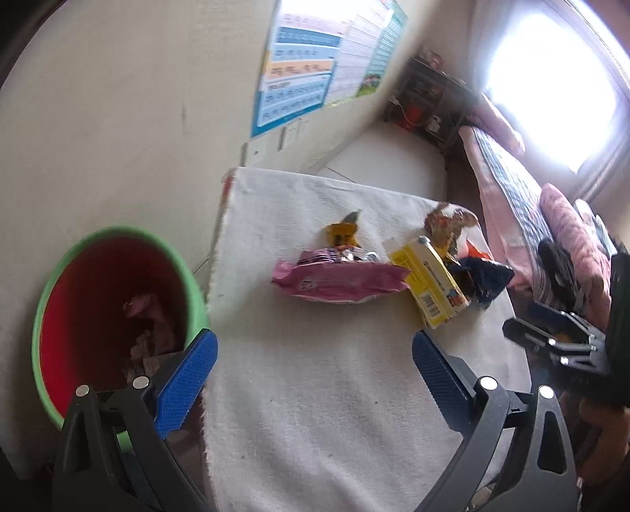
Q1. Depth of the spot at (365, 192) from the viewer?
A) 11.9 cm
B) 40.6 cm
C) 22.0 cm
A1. B) 40.6 cm

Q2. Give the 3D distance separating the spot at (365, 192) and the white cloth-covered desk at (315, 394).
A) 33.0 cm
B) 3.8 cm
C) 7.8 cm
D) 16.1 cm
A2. A) 33.0 cm

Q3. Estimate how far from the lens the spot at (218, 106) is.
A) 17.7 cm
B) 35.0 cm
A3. B) 35.0 cm

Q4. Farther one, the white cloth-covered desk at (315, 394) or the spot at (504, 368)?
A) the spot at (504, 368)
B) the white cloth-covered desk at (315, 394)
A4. A) the spot at (504, 368)

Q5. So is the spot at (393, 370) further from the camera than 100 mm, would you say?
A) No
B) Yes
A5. B) Yes

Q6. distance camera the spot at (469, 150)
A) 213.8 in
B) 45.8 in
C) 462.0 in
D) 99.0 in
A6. B) 45.8 in

